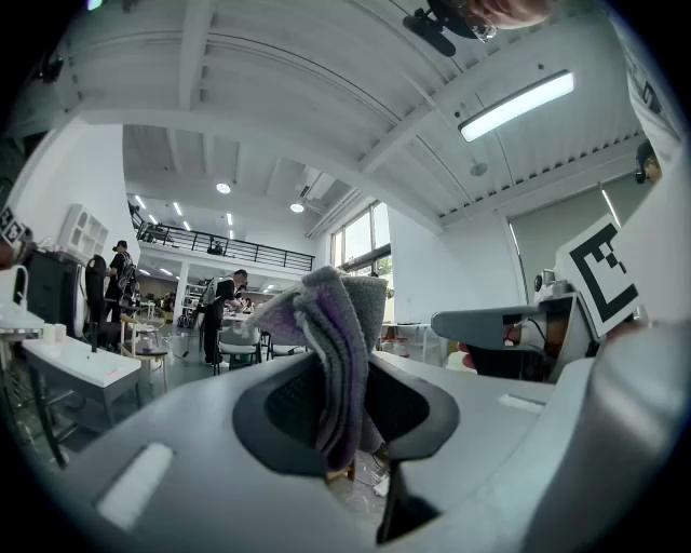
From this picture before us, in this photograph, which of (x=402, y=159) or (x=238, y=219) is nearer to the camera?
(x=402, y=159)

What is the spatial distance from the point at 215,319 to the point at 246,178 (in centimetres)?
458.6

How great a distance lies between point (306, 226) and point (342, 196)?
7.657ft

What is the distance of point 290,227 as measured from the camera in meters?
6.32

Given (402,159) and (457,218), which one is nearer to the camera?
(402,159)

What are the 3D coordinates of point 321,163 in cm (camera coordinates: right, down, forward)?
(-25.6, -115.0, 149.5)

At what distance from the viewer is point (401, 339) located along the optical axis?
2.68 metres

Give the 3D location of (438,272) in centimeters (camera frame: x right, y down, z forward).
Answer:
(175.0, -3.0, 283.2)

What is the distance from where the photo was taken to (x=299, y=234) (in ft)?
22.51

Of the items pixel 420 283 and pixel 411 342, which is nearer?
pixel 411 342

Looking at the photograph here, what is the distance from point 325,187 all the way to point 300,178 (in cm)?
85.0

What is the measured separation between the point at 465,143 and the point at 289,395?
94.91 inches

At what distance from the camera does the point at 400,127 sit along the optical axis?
1199mm

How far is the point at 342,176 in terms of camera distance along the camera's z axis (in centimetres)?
167.6

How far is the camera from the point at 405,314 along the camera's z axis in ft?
10.60

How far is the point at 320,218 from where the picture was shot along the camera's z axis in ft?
22.23

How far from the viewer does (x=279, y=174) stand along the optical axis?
4.35 meters

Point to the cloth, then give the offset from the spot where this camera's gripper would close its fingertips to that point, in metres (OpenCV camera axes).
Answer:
(336, 324), offset (-0.013, -0.027, -0.027)
